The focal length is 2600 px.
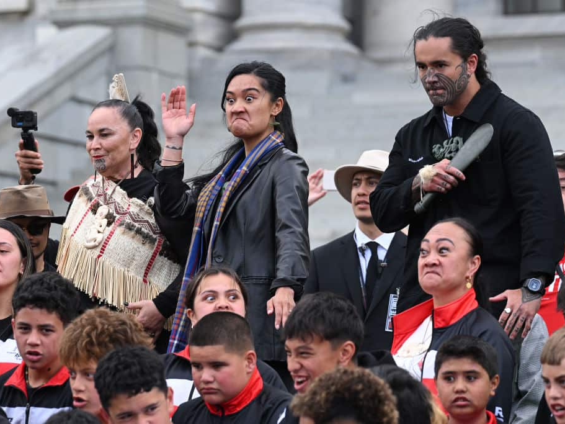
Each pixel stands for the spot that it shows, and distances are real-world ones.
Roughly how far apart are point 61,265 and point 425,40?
2.62 metres

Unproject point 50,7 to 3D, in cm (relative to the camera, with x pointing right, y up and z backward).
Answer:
(-271, 239, -3029)

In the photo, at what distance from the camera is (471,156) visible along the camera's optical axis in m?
11.1

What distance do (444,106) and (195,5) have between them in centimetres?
1781

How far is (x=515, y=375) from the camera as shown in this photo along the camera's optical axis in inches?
434

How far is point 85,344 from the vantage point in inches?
422

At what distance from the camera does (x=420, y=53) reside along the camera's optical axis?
1150 centimetres

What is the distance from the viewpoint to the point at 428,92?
1150 cm

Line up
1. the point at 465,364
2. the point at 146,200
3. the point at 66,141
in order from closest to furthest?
the point at 465,364 → the point at 146,200 → the point at 66,141

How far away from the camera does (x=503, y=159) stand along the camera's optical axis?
37.5 ft

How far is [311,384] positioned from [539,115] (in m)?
15.3

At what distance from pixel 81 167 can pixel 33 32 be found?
5536 millimetres

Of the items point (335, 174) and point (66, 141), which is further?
point (66, 141)

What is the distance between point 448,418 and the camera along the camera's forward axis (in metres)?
10.1

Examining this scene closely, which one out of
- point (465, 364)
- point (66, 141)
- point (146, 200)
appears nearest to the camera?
point (465, 364)

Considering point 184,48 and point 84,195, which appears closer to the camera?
point 84,195

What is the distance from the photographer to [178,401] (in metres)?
11.5

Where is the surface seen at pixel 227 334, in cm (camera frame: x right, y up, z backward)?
(-22, -50, -1056)

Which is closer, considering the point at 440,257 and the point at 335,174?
the point at 440,257

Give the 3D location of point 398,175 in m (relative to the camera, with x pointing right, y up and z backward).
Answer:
(0.54, 0.17, -12.02)

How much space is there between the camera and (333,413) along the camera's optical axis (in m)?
8.19

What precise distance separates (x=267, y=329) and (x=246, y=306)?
146 mm

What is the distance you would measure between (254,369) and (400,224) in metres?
1.39
